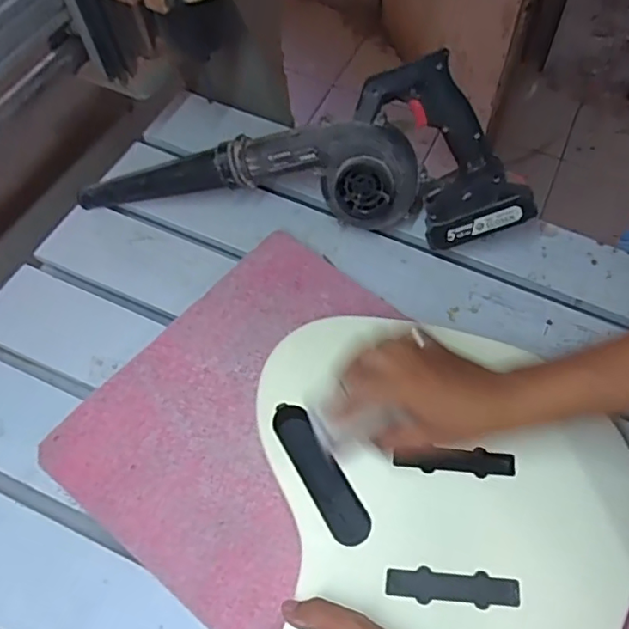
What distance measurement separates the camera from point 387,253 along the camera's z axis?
64.4 cm

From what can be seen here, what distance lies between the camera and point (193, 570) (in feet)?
1.557

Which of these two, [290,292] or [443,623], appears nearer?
[443,623]

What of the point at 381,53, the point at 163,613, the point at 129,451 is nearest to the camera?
the point at 163,613

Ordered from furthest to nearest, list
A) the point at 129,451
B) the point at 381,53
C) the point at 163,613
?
the point at 381,53
the point at 129,451
the point at 163,613

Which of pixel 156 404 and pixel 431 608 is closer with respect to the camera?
pixel 431 608

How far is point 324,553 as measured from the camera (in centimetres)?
43.8

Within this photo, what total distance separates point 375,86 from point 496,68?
1071 mm

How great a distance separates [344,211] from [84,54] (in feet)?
0.986

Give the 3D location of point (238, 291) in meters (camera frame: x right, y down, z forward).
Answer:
(-0.078, -0.022, 0.611)

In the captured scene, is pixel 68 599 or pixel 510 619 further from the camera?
pixel 68 599

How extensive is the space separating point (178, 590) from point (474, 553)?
0.807 ft

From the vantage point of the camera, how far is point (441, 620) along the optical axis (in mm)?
409

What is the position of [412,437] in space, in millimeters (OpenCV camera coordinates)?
(84, 106, 478)

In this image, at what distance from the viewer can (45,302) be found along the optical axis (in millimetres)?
634

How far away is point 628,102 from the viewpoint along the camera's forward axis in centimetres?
183.9

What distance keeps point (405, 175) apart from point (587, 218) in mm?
1400

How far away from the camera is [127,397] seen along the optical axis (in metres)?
0.558

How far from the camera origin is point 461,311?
1.998 feet

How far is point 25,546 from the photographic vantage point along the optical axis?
19.96 inches

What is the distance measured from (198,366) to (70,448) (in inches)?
5.26

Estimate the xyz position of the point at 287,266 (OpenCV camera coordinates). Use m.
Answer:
(-0.027, -0.050, 0.623)

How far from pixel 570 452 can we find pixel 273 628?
0.286 m
